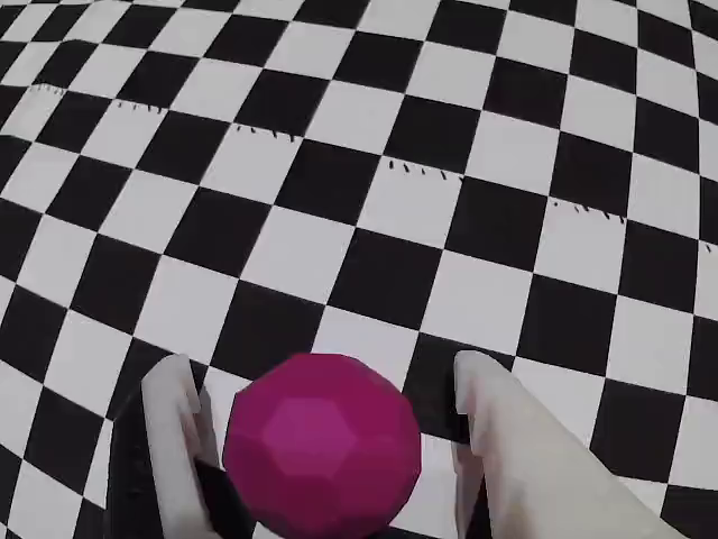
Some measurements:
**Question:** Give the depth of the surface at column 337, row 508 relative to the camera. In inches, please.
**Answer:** The camera is 3.4 in from the surface at column 337, row 508.

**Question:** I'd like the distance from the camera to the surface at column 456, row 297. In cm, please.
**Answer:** Around 12.9 cm.

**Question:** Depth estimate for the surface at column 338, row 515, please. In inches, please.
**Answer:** Somewhere near 3.4 in.

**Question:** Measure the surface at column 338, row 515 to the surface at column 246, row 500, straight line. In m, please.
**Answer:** About 0.016 m, straight-line.

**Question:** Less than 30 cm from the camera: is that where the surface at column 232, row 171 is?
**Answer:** Yes

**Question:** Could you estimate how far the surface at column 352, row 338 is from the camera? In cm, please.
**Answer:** Around 12.5 cm.

